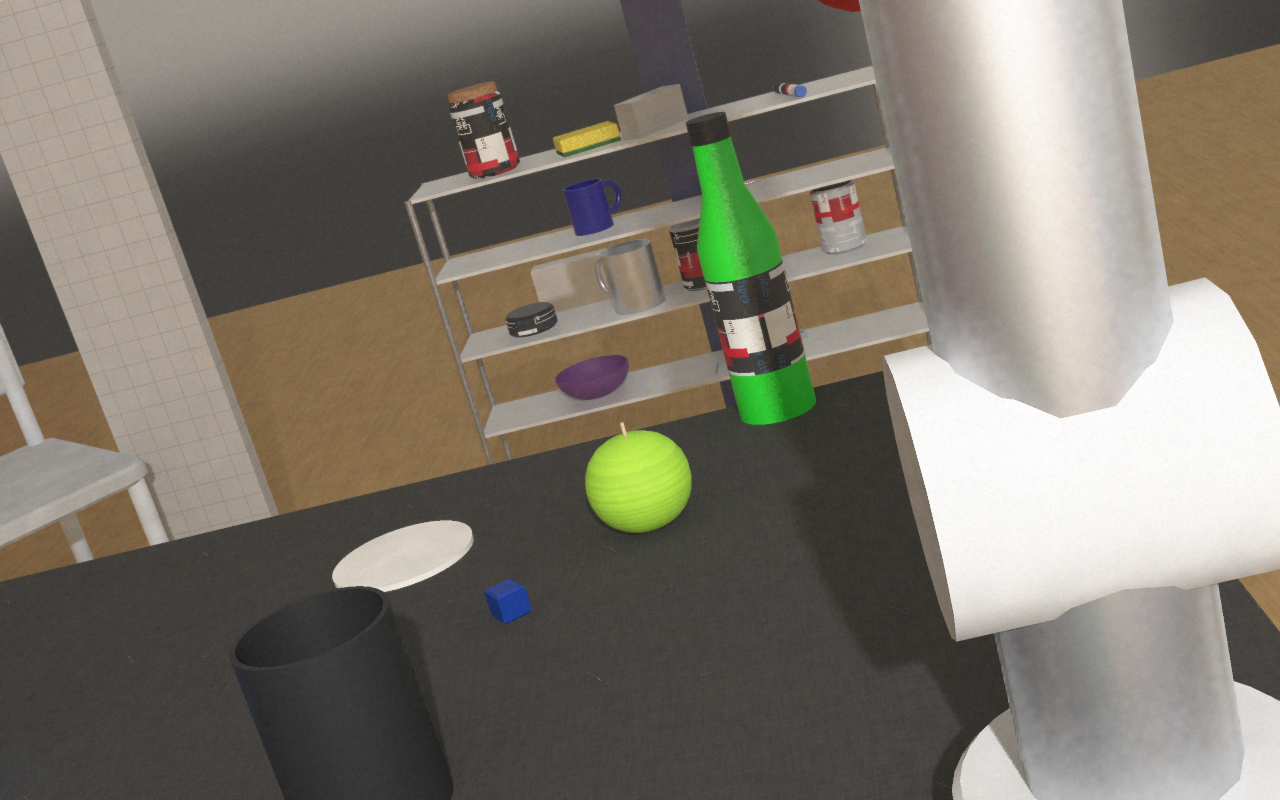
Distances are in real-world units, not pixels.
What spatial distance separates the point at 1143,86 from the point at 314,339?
2.947 metres

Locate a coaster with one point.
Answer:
[404,556]

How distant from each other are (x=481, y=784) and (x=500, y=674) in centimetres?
11.4

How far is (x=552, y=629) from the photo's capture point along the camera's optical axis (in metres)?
0.911

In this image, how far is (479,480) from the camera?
1.197m

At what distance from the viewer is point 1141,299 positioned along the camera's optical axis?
1.621ft

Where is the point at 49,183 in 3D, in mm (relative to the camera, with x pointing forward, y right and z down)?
(2286, -891, -327)

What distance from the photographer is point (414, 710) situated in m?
0.738

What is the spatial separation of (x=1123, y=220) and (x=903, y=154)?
0.074 m

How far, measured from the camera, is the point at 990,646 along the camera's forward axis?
0.761 metres

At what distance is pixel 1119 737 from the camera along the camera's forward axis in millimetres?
539

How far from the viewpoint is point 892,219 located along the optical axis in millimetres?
4395

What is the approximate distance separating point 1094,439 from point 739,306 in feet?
2.067

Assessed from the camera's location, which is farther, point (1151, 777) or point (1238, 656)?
point (1238, 656)

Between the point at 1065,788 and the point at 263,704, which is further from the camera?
the point at 263,704

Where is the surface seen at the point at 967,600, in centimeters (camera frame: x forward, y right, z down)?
(51.2, 11.1, 6.8)

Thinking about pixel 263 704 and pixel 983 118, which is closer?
pixel 983 118

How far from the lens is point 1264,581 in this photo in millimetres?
2015
